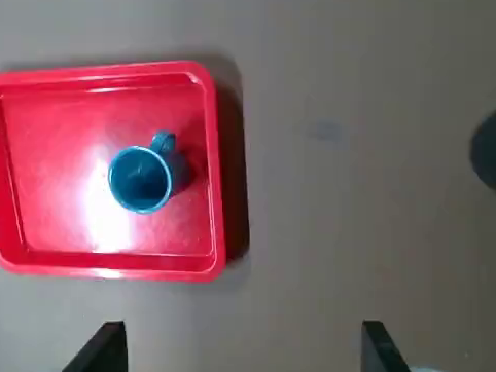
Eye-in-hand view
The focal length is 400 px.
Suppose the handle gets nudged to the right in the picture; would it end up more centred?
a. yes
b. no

a

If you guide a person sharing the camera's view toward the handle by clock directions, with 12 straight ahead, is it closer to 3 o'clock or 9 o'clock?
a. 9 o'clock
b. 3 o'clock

a

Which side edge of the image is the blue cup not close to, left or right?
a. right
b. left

a

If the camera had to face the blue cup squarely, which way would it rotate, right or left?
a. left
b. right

a

